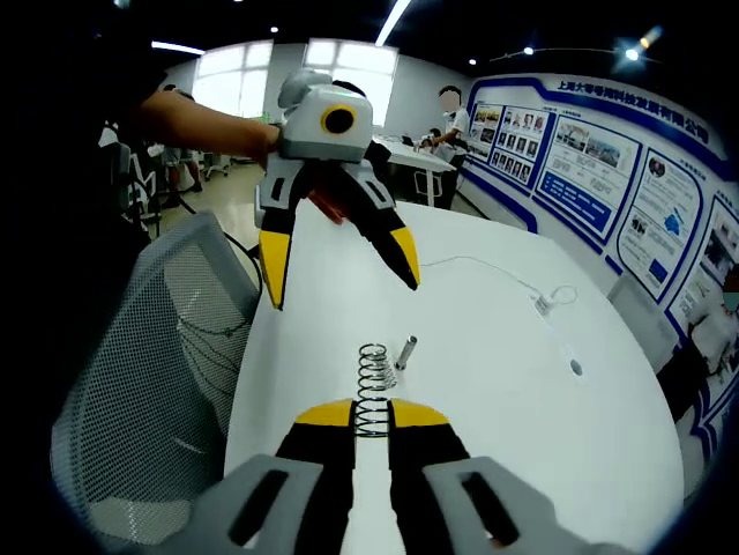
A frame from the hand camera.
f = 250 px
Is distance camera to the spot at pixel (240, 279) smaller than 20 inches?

yes

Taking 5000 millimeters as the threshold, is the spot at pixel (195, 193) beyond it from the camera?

no

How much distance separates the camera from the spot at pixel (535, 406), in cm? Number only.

28.3

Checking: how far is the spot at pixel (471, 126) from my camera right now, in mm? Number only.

3553

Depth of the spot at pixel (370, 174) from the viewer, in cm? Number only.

20.7

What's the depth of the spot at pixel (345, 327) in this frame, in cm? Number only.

35.1

